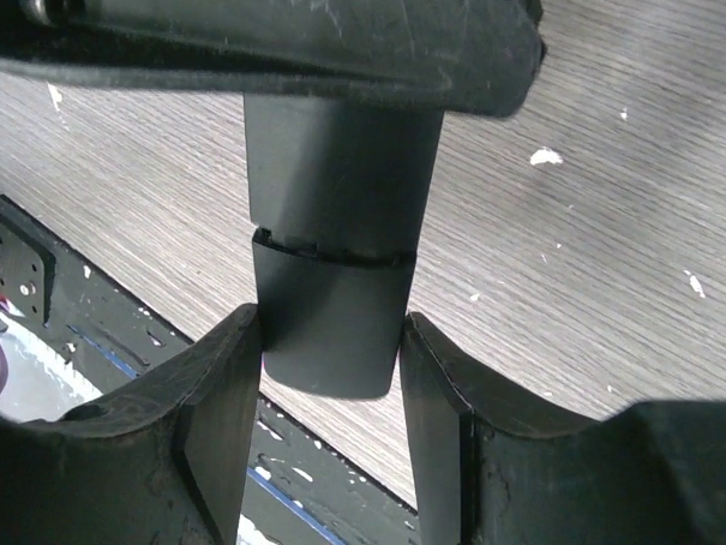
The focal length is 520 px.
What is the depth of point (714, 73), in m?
0.150
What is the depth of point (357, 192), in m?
0.102
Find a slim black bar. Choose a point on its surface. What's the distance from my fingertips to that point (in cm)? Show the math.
Where the fingertips would meet: at (330, 317), depth ≈ 14.9 cm
Slim black bar: at (340, 154), depth ≈ 9.7 cm
Forward = object depth - fingertip depth = 9.7 - 14.9 = -5.2 cm
Right of the fingertips ≈ 0.3 cm
Down from the fingertips ≈ -3.6 cm
Straight-line distance = √(forward² + right² + down²) = √((-5.2)² + 0.3² + (-3.6)²) = 6.3 cm
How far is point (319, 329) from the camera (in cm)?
13.0
